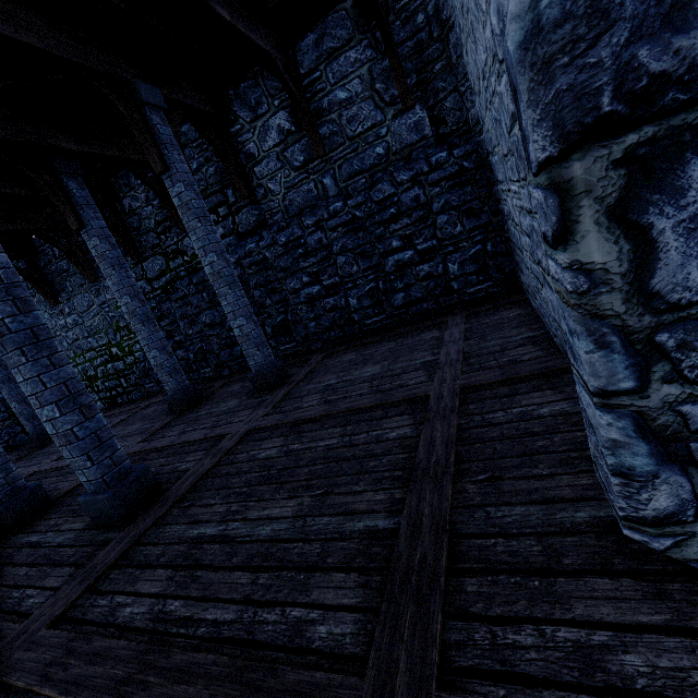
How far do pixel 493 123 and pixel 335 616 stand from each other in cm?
504

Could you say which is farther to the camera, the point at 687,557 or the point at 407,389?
the point at 407,389

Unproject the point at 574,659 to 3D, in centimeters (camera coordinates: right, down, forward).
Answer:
(86, 119, 134)

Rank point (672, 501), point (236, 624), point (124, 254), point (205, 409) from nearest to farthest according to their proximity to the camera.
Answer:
point (672, 501)
point (236, 624)
point (205, 409)
point (124, 254)

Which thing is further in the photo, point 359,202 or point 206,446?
point 359,202

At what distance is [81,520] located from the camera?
424 cm

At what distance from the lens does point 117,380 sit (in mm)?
12164

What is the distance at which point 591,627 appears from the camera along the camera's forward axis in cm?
141

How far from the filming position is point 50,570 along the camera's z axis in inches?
134

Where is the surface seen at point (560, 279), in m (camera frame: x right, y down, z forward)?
(0.79, -0.26, 1.31)

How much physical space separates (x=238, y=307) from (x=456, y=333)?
12.7ft

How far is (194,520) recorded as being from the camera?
3299 millimetres

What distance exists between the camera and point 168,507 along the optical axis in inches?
144

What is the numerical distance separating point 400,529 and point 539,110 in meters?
2.21

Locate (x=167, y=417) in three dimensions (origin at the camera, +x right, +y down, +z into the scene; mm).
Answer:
(-4020, 1509, 7727)

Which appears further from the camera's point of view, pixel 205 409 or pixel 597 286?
pixel 205 409

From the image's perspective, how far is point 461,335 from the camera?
537cm

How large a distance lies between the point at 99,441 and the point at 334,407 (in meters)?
2.64

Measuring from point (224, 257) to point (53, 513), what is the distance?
180 inches

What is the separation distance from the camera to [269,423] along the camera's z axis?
192 inches

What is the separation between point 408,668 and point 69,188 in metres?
8.82

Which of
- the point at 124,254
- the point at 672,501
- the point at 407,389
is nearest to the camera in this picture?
the point at 672,501

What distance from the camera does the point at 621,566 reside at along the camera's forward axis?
1580mm
